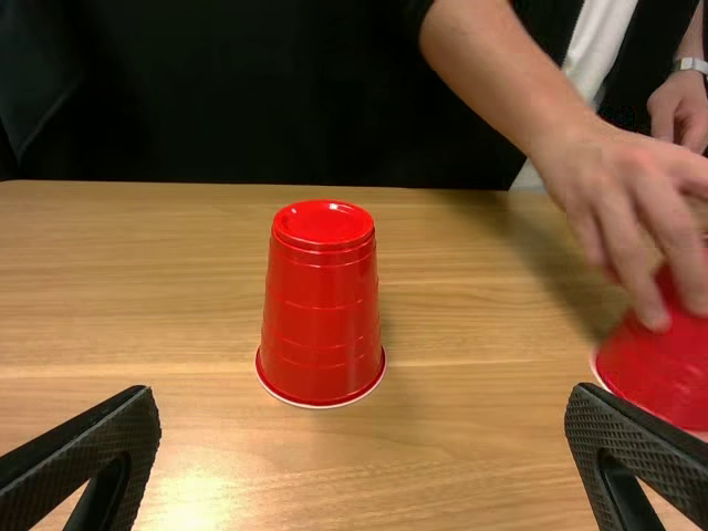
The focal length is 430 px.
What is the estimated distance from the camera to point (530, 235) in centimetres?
52.0

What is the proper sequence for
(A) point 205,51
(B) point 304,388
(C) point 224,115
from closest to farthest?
(B) point 304,388 → (A) point 205,51 → (C) point 224,115

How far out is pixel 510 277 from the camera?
1.423ft

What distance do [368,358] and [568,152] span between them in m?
0.217

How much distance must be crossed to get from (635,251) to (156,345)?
13.27 inches

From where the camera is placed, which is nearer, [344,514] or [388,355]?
[344,514]

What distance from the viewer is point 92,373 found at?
293 mm

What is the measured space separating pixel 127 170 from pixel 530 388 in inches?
23.14

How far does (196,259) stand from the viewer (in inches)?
16.79

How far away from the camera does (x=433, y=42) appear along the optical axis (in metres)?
0.445

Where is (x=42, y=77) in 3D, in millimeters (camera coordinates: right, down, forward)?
(-403, -238, 548)

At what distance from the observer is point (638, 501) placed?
63mm

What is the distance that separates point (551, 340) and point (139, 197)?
494 mm

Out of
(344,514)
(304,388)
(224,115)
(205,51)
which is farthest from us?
(224,115)

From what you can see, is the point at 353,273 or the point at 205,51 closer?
the point at 353,273

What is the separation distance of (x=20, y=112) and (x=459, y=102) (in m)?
0.585

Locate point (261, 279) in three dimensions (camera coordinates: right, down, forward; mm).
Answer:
(-89, 15, 403)

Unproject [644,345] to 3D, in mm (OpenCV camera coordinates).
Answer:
(194, 56, 290)

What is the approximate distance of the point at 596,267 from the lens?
0.305 metres

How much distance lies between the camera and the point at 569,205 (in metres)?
0.319

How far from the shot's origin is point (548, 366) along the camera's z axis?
1.070 feet

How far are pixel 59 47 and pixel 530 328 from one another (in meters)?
0.635

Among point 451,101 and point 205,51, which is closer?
point 205,51
